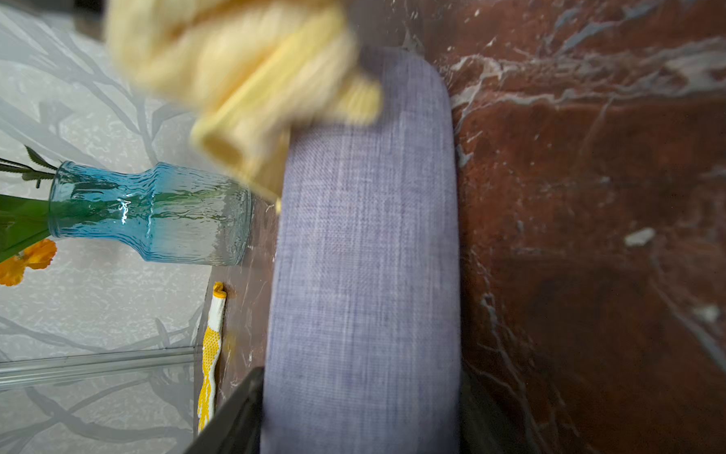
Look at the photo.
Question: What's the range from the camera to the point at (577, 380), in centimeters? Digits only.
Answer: 7.2

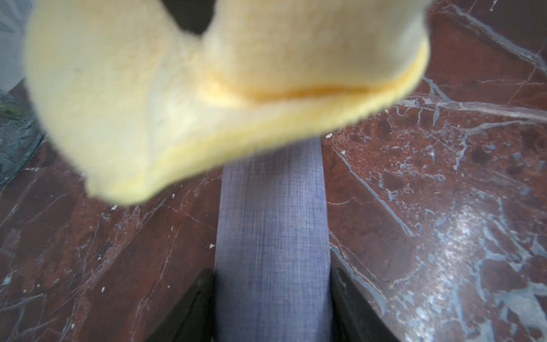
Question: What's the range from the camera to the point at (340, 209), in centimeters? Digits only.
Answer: 12.8

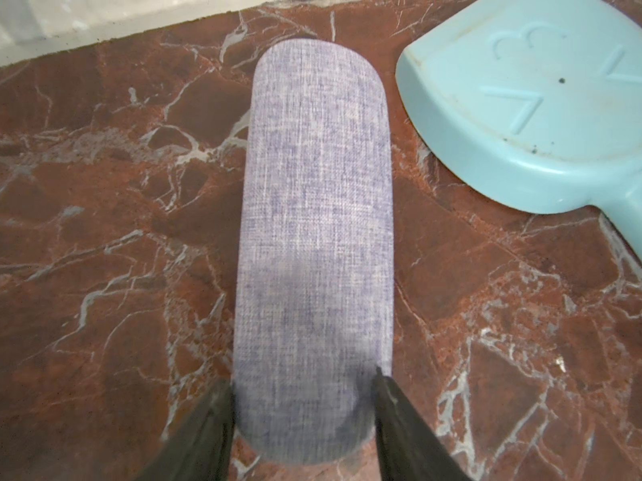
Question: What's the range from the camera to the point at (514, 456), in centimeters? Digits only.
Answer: 13.0

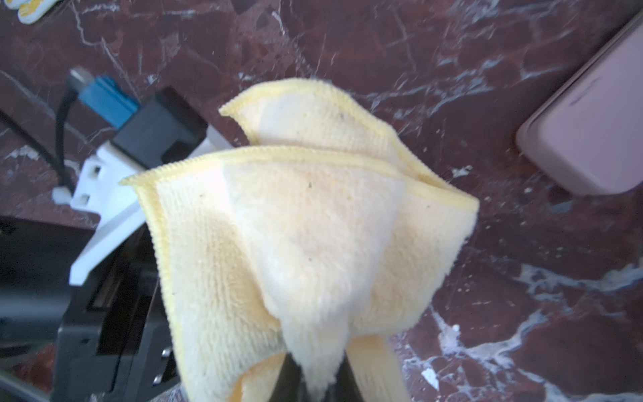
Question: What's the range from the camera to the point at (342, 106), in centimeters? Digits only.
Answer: 9.3

